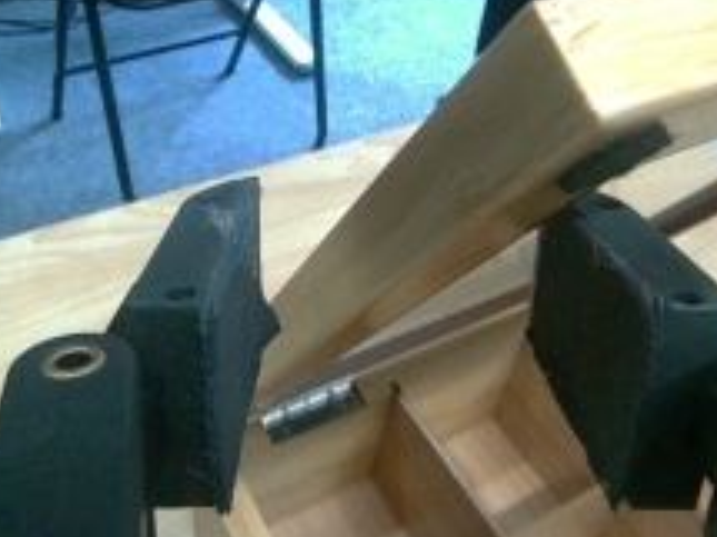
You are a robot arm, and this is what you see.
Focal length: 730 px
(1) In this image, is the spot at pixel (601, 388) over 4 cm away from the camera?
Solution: Yep
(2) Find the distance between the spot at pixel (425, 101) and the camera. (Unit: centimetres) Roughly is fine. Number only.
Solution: 168
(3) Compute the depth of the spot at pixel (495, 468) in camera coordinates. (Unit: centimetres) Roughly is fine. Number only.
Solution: 34
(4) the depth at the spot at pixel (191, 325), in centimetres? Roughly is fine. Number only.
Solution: 8
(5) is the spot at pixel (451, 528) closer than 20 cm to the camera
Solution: Nope
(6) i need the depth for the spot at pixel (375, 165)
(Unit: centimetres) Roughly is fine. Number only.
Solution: 51
